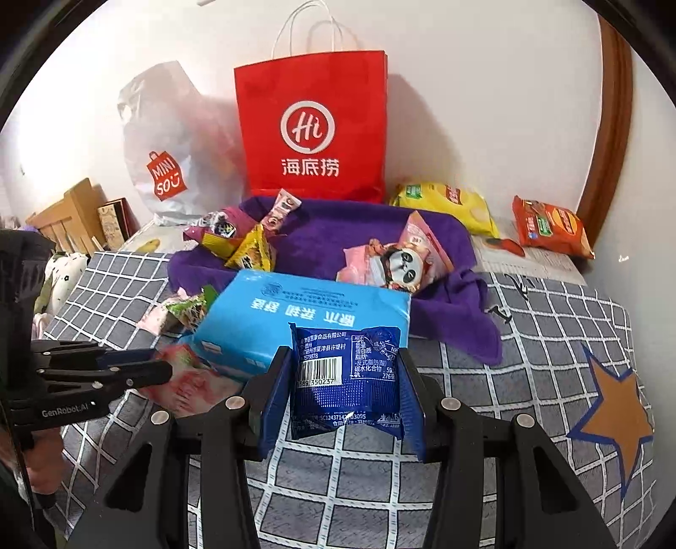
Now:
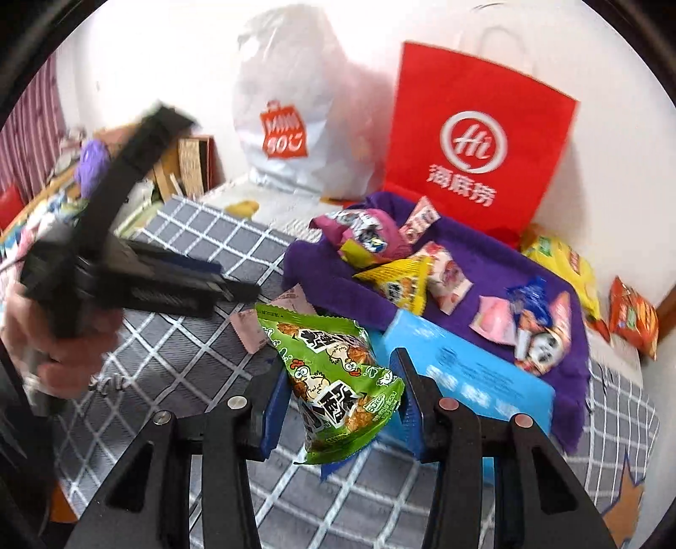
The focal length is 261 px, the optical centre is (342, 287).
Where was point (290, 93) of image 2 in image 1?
[161, 142]
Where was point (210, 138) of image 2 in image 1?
[122, 200]
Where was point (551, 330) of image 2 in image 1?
[402, 247]
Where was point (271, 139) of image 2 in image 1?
[159, 184]
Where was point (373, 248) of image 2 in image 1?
[228, 235]
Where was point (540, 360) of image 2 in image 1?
[405, 280]
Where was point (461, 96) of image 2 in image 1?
[285, 93]
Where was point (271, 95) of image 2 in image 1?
[150, 147]
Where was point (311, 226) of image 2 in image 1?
[185, 238]
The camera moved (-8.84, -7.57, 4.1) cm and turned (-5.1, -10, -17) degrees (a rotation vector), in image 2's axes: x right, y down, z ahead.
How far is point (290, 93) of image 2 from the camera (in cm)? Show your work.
Match in image 1: (161, 142)
Lens distortion: too large to triangulate
Depth by eye ≈ 27.9 cm
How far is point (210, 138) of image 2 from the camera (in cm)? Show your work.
Match in image 1: (122, 200)
Lens distortion: too large to triangulate
Depth by eye ≈ 61.2 cm
